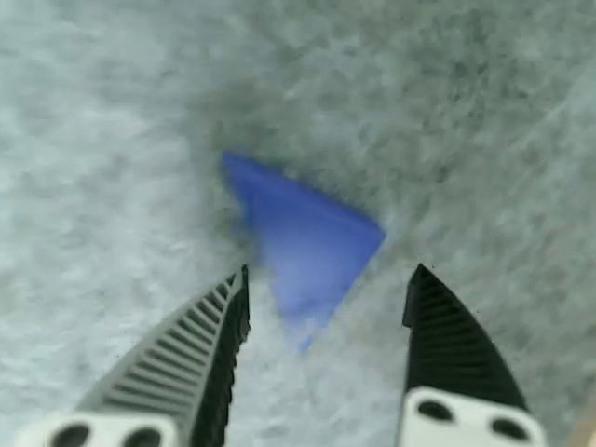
The z-distance from the camera to the dark blue triangle @ (308, 247) is 4.9 inches.
From the lens, point (12, 30) is about 3.8 inches away.
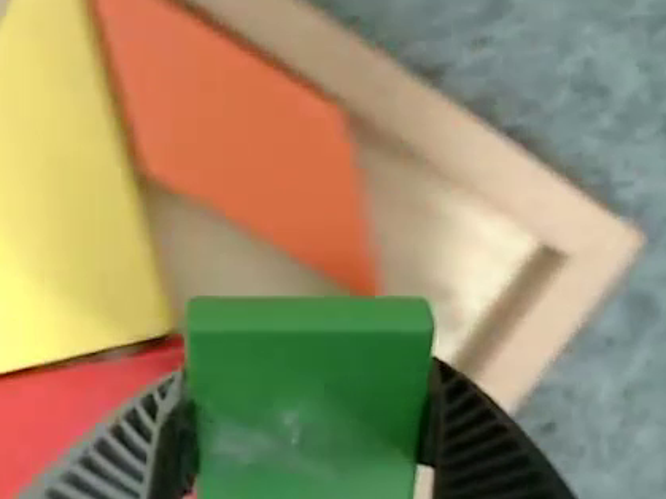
The z-distance from the camera to the green square @ (307, 375) is 4.3 inches.
From the lens, the wooden tray @ (553, 255) is about 5.0 inches away.
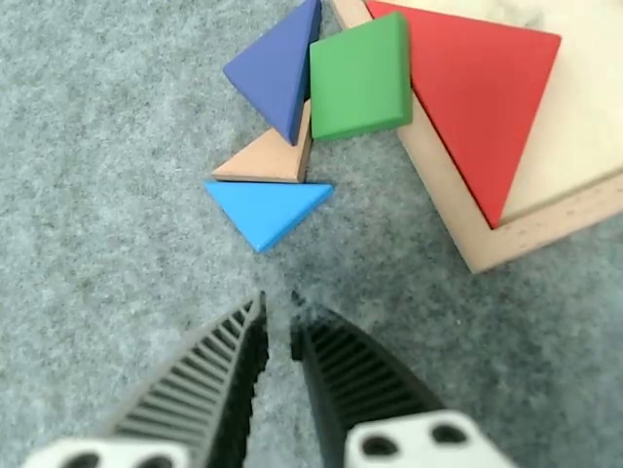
The z-distance from the camera to the light-blue triangle @ (265, 207) is 6.2 inches.
From the lens, the tan triangle @ (271, 161) is about 6.3 inches away.
